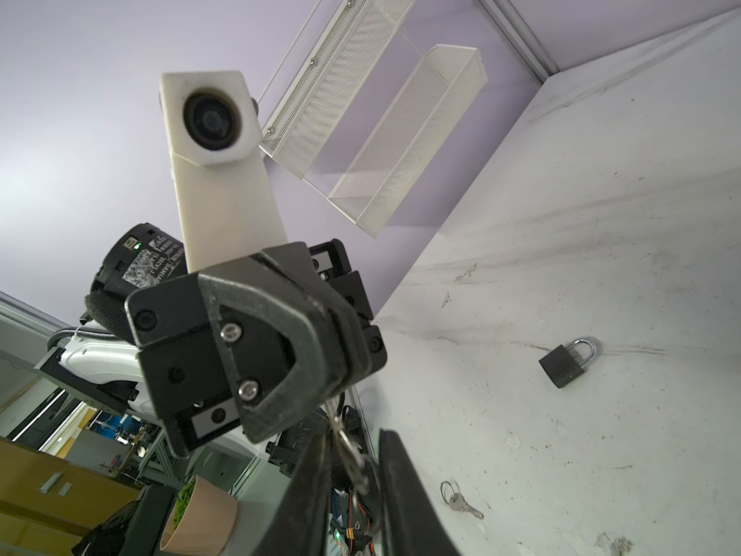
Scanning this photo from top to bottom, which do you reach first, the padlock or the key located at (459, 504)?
the padlock

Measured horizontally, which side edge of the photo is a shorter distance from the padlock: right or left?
right

